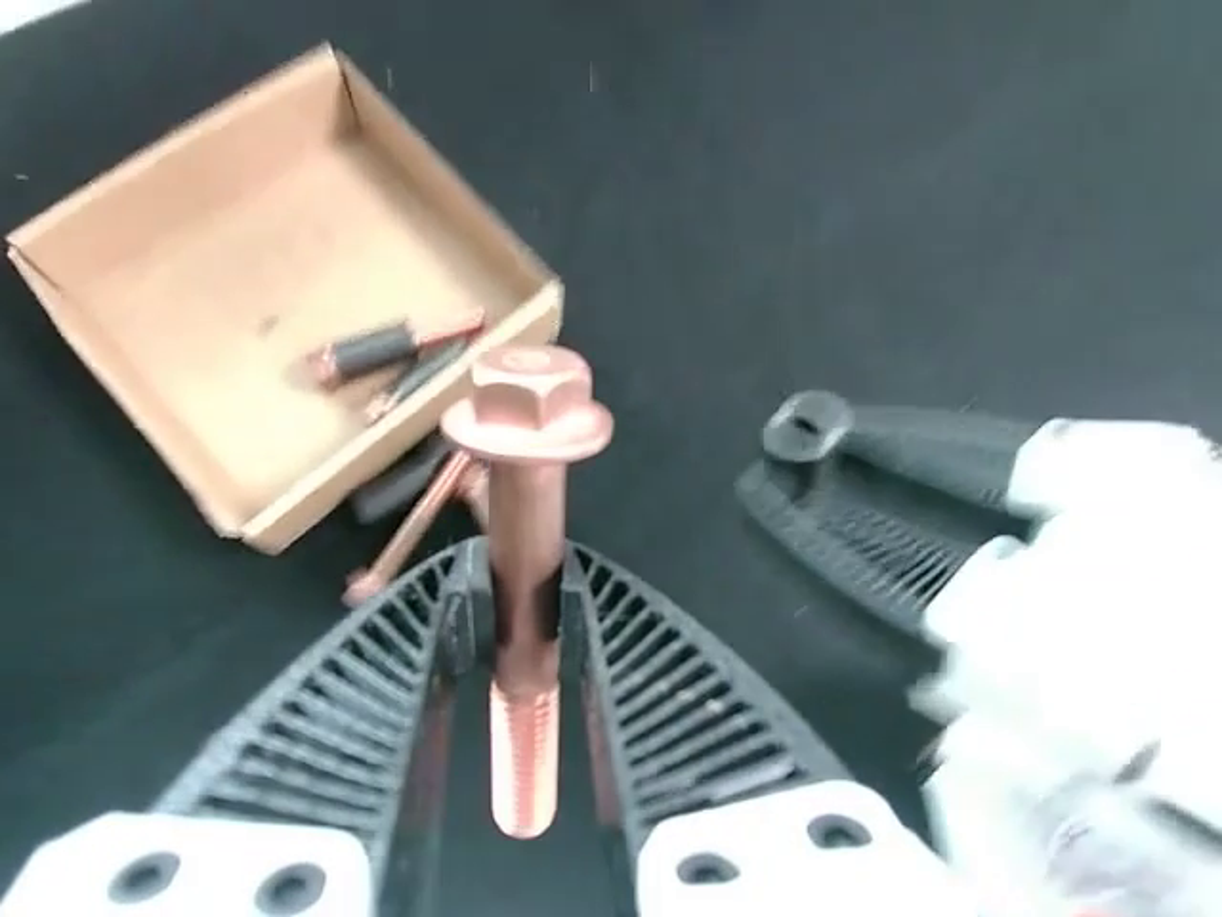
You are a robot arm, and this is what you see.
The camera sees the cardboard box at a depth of 15.4 inches.
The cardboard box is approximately 6.6 inches in width.
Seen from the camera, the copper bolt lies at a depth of 4.6 inches.
